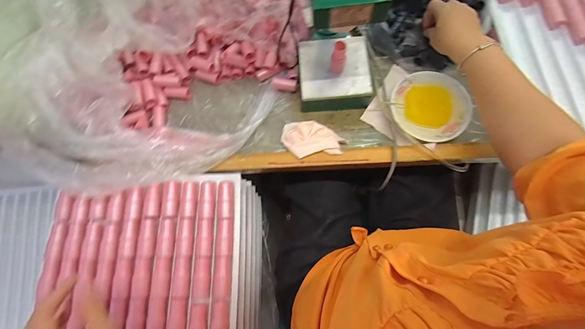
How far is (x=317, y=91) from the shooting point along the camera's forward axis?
483 millimetres

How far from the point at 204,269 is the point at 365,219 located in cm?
32.6

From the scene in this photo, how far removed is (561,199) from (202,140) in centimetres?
49.1

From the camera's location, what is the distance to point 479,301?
21.4 cm

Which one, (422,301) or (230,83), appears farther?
(230,83)

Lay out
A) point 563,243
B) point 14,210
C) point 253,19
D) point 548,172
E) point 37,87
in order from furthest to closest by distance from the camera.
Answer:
point 14,210, point 253,19, point 37,87, point 548,172, point 563,243

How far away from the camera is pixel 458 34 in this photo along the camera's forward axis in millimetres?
431

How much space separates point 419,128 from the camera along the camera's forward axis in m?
0.486

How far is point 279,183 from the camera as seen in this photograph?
626mm

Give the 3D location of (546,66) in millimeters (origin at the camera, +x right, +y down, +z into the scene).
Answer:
(436, -168, 470)

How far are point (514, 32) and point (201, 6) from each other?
56.5 centimetres

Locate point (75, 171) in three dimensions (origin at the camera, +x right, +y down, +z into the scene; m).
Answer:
(-0.298, 0.009, 0.376)

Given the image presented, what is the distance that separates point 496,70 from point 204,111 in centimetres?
48.8

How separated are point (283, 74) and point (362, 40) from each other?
6.36 inches

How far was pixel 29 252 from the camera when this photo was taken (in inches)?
28.68

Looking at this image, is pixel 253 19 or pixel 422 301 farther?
pixel 253 19

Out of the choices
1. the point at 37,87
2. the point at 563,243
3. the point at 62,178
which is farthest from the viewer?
the point at 37,87

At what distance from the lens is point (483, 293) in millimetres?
218

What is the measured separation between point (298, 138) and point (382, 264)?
25.9 centimetres

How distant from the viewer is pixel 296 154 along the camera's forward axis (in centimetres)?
47.4

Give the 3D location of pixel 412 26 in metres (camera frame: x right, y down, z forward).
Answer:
(0.241, -0.278, 0.549)

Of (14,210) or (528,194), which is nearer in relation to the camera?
(528,194)

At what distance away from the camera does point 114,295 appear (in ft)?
1.325
